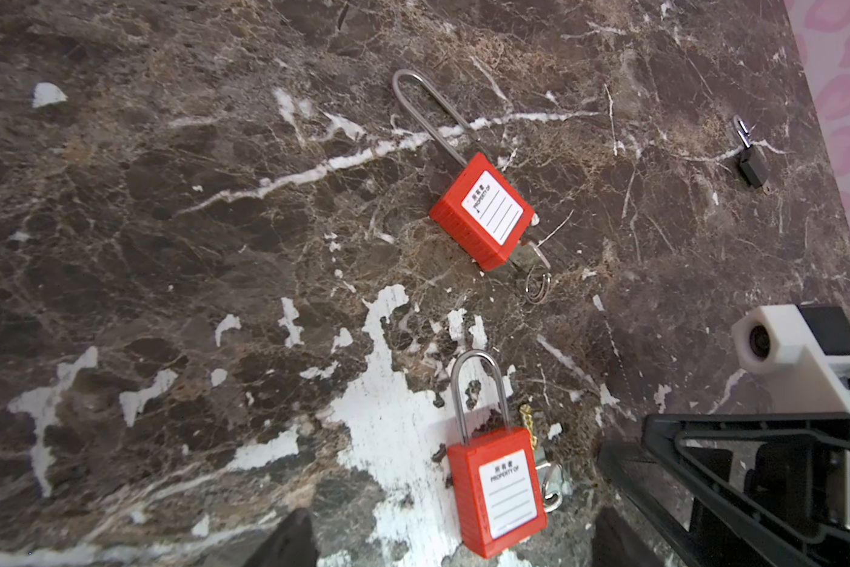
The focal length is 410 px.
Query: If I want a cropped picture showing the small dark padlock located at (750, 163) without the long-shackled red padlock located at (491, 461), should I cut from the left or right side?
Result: Left.
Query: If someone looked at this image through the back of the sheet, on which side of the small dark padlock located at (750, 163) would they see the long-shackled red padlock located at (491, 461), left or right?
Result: Right.
